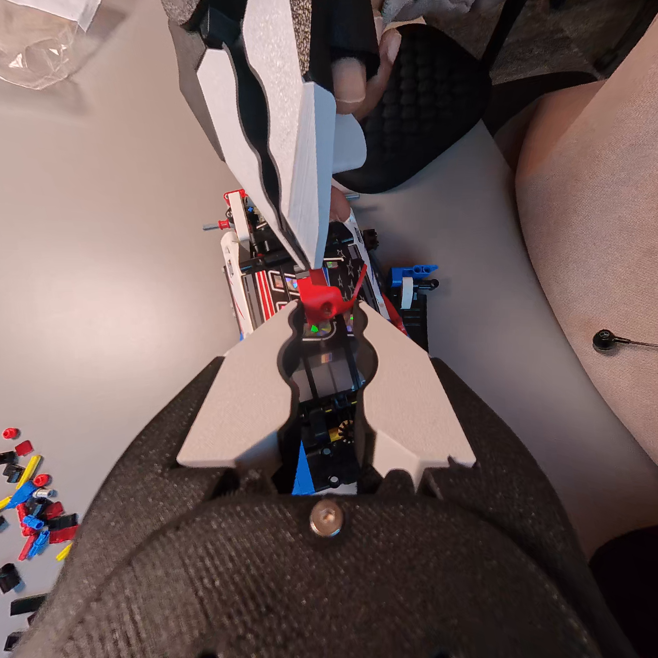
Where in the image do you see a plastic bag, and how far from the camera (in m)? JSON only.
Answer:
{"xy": [39, 46], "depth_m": 0.257}

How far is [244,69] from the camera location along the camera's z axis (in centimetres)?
11.5

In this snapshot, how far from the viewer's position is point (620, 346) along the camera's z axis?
0.614 feet

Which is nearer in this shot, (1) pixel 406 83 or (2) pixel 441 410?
(2) pixel 441 410

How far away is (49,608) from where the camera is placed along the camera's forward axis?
0.043m

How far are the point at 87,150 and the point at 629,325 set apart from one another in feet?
1.509

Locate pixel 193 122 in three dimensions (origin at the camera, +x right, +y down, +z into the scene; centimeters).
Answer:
(-13.1, -19.9, 26.6)

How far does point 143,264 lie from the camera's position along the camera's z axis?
23.6 centimetres

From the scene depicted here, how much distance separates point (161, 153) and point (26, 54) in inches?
5.78

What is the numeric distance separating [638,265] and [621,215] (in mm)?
33

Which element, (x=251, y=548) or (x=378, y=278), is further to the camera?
(x=378, y=278)

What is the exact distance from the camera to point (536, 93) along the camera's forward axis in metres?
0.344

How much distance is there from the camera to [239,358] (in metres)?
0.094

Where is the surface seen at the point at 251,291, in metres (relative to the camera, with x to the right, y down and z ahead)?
(-0.045, -0.022, 0.160)

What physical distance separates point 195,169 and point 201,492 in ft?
0.939

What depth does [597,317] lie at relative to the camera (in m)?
0.196

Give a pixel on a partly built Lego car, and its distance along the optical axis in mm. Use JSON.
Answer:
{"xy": [256, 284], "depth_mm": 161}

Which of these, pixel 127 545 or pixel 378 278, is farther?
pixel 378 278

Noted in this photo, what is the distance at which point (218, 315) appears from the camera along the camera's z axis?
22.9 centimetres
